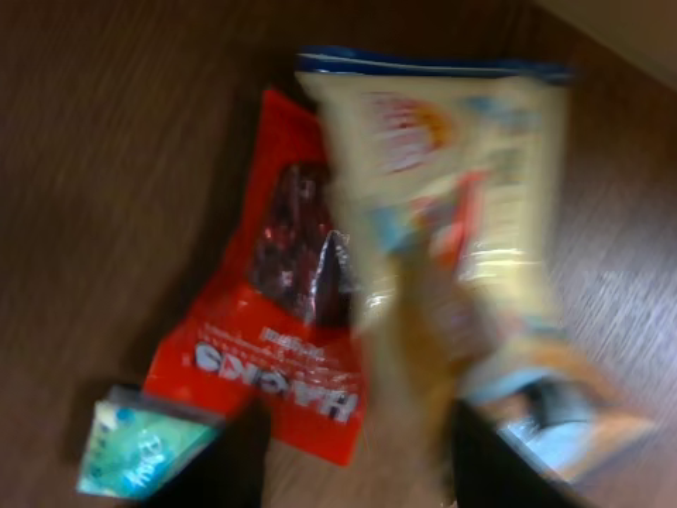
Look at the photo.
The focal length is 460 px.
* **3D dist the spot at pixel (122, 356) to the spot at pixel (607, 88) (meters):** 0.313
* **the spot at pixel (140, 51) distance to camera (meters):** 0.244
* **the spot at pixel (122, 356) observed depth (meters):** 0.259
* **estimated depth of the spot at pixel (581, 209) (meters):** 0.259
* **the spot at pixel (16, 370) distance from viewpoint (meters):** 0.258
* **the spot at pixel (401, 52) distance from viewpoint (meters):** 0.248
